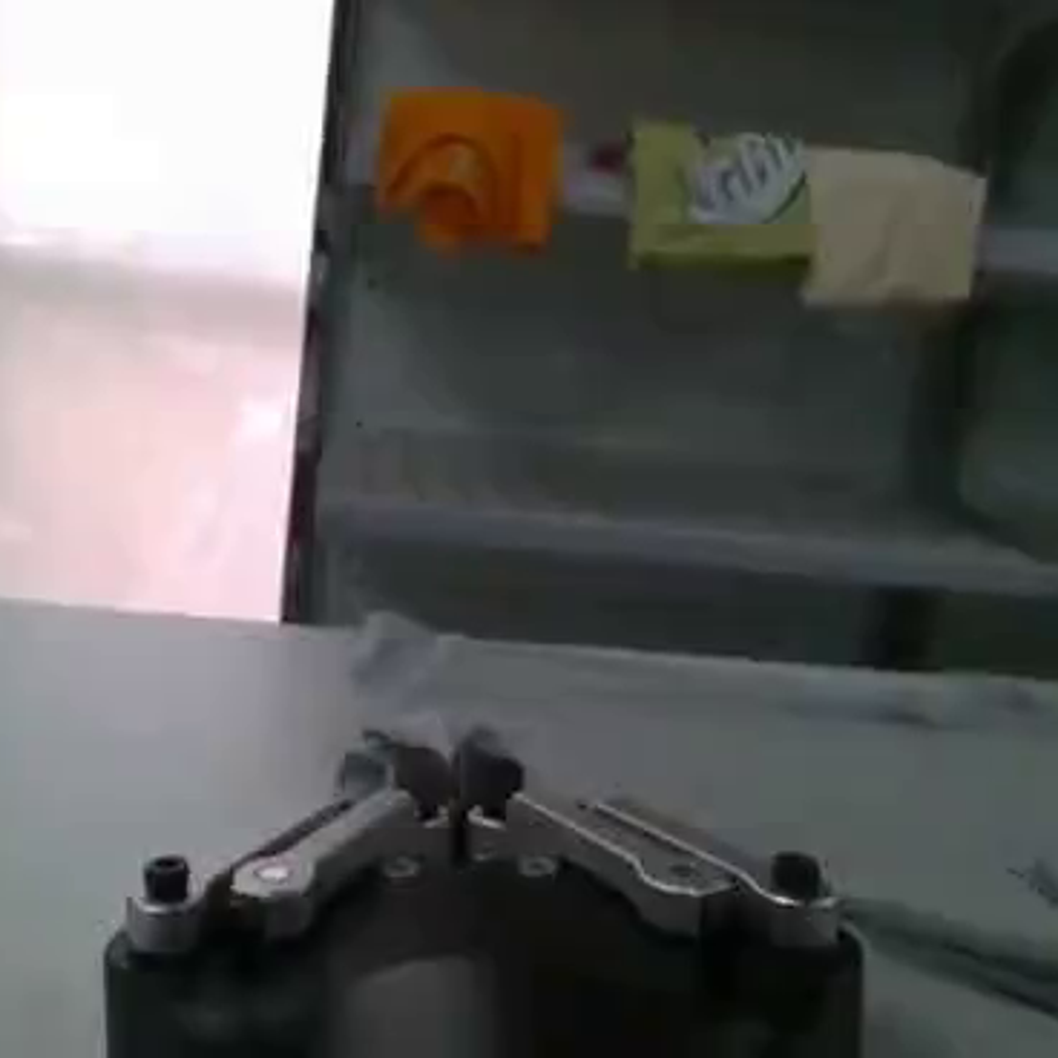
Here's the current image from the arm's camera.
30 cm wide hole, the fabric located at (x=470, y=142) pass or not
yes
